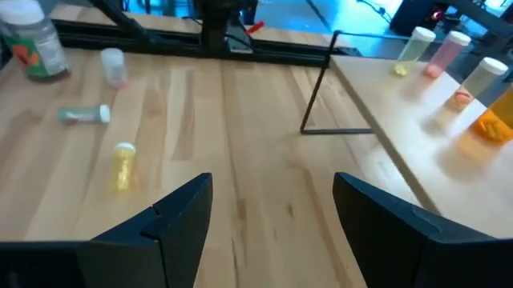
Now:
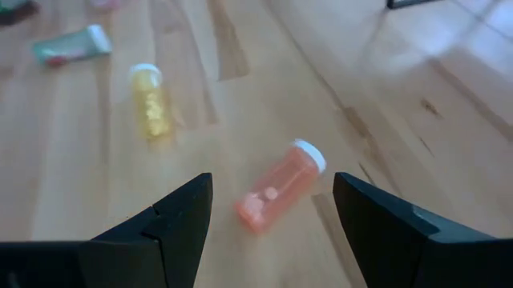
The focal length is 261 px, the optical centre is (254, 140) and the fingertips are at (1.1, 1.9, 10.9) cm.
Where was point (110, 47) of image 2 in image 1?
[110, 119]
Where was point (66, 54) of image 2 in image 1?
[79, 117]
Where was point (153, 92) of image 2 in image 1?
[127, 159]
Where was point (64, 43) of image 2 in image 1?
[81, 112]
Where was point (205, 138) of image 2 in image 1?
[148, 198]
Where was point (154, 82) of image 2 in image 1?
[129, 154]
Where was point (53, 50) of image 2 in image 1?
[72, 112]
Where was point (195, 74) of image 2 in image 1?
[157, 152]
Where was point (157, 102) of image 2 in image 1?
[127, 167]
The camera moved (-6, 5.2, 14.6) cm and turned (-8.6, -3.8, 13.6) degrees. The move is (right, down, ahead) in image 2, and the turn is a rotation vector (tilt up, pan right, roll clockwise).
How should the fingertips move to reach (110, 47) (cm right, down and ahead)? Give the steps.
Match in image 1: (110, 119)
Lens distortion: small
Without the rotation = (110, 119) rotated by (8.6, 3.8, -13.6) degrees = (125, 113)
Shift in y = 113 - 47 = 66 px
Pixels from centre = 113 - 140 = -27 px
Depth = (focal length * move down - pixels from centre * move ahead) / shift = (261 * 5.2 - (-27) * 14.6) / 66 = (1357.2 - (-394.2)) / 66 = 1751.4 / 66 = 26.5 cm
Right of the camera ≈ -14.9 cm
Down from the camera ≈ -9.6 cm
Offset = (right, down, depth) - fingertips = (-14.9, -9.6, 26.5) - (1.1, 1.9, 10.9) = (-16.0, -11.5, 15.6) cm
Is that point where the fingertips would close? no
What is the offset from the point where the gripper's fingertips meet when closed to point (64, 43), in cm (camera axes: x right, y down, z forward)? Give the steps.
Match in image 1: (81, 112)
Lens distortion: small
Without the rotation = (81, 112) rotated by (8.6, 3.8, -13.6) degrees = (96, 113)
Shift in y = 113 - 43 = 70 px
Pixels from centre = 113 - 140 = -27 px
Depth = (focal length * move down - pixels from centre * move ahead) / shift = (261 * 5.2 - (-27) * 14.6) / 70 = (1357.2 - (-394.2)) / 70 = 1751.4 / 70 = 25.0 cm
Right of the camera ≈ -18.5 cm
Down from the camera ≈ -9.5 cm
Offset = (right, down, depth) - fingertips = (-18.5, -9.5, 25.0) - (1.1, 1.9, 10.9) = (-19.6, -11.4, 14.1) cm
Is that point where the fingertips would close? no
